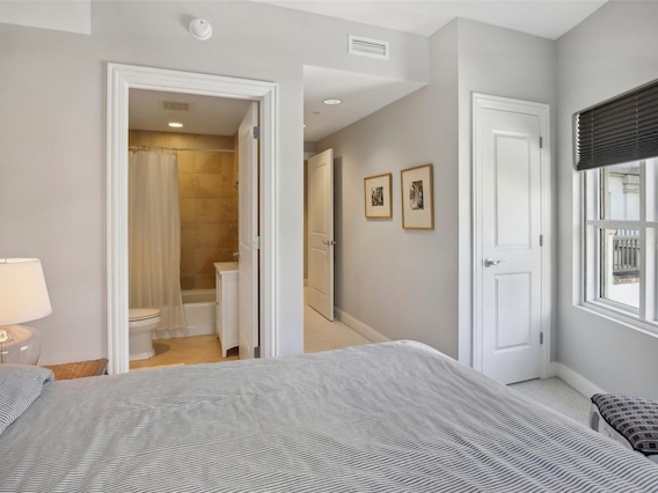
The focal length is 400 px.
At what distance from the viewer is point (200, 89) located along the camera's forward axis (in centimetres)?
244

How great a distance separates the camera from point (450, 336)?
2.94m

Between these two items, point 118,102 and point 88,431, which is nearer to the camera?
point 88,431

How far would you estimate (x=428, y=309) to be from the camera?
3.21 m

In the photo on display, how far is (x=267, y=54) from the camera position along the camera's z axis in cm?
259

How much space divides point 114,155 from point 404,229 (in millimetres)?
2318

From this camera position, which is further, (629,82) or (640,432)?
(629,82)

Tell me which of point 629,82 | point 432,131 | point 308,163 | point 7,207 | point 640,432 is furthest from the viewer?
point 308,163

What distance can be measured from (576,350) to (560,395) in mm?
367

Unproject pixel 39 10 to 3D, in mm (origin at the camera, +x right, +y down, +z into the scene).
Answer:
(-1462, -1191, 1980)

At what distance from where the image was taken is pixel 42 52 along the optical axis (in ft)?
6.97

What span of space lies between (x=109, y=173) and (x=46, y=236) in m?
0.48

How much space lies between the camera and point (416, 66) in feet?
9.99

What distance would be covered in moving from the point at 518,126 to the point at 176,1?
8.13 ft

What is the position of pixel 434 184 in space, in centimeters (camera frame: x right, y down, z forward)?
(82, -48, 310)

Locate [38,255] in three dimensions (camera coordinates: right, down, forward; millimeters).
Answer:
(-1590, 48, 2145)

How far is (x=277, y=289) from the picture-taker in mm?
2641

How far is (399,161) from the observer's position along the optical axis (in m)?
3.59

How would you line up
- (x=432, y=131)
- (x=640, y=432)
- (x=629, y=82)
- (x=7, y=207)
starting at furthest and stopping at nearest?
(x=432, y=131) > (x=629, y=82) > (x=7, y=207) > (x=640, y=432)

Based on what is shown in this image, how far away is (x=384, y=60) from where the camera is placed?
2928mm

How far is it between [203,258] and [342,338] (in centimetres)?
209

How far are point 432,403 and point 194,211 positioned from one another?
4.32m

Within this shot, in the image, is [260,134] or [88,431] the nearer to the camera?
[88,431]
